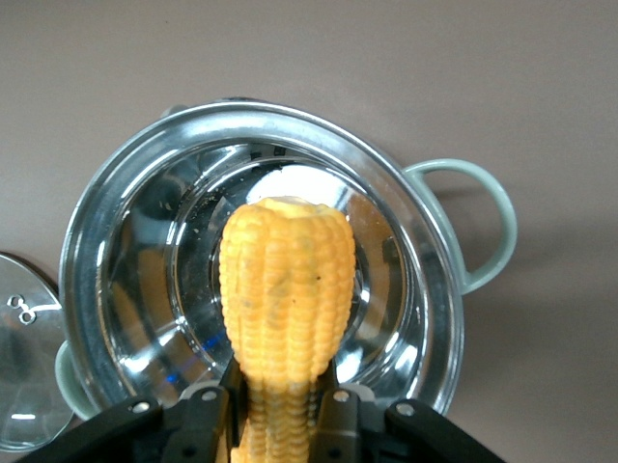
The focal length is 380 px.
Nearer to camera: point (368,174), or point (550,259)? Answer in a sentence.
Of point (368,174) and point (550,259), nearest the camera position is point (368,174).
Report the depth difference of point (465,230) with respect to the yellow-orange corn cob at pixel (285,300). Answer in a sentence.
The difference in camera distance, point (465,230) minus the yellow-orange corn cob at pixel (285,300), is 17.5 cm.
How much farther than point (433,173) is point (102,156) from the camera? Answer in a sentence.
From the camera, point (102,156) is more distant than point (433,173) by 6.6 cm.
